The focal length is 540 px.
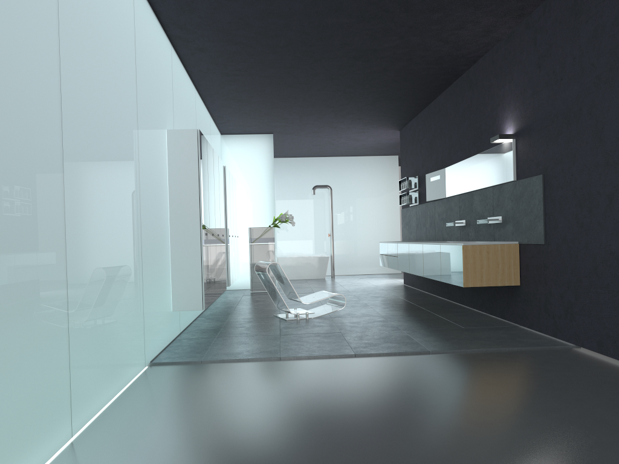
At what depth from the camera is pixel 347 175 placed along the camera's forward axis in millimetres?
17009

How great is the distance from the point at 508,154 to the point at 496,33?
1571 mm

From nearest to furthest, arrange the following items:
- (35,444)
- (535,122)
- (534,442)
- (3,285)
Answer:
(3,285) → (35,444) → (534,442) → (535,122)

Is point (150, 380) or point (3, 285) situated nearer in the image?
point (3, 285)

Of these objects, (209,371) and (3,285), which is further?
(209,371)

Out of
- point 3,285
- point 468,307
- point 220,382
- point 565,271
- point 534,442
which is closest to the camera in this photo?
point 3,285

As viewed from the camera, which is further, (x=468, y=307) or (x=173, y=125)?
(x=468, y=307)

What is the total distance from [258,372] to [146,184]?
2207mm

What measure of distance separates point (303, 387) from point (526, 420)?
5.65 ft

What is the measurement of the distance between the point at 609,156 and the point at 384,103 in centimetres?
593

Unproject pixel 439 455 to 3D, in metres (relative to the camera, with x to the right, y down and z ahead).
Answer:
(0.72, 1.17, 2.96)

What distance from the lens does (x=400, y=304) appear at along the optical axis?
9.34 meters

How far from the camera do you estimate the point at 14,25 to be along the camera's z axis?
2758 mm

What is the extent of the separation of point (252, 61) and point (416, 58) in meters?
2.38

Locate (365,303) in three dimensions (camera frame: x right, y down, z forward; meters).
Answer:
(1.01, 1.08, 9.65)

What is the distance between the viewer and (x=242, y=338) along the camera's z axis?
654 cm

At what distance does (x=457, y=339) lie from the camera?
6089 millimetres

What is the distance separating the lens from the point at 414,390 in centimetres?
421

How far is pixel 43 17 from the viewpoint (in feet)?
10.2

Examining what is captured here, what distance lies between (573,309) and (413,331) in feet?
6.10

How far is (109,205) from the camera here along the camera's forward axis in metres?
4.22

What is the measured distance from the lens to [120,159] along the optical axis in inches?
180

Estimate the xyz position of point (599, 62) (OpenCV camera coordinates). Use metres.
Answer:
(2.73, -1.70, 5.03)
